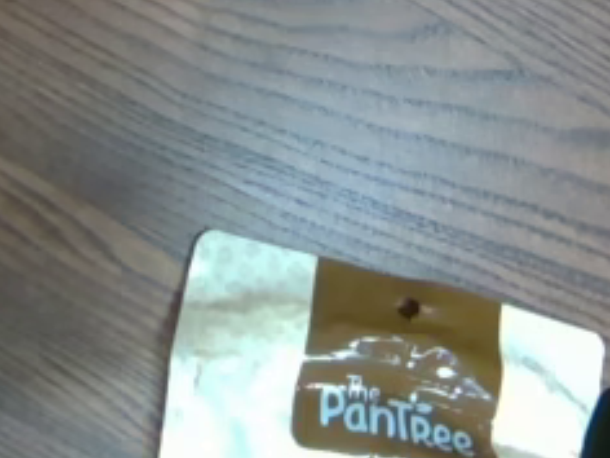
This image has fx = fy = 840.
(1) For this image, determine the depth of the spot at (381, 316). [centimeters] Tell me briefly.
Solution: The spot at (381, 316) sits about 31.0 centimeters away.
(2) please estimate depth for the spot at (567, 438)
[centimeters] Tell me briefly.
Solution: 9.9 centimeters or so.
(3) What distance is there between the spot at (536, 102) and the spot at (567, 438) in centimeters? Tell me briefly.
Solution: It's about 24.7 centimeters.
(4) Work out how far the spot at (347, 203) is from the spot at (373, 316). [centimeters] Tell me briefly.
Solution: I get 4.1 centimeters.
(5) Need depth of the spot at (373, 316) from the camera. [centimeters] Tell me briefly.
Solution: It's 30.9 centimeters away.
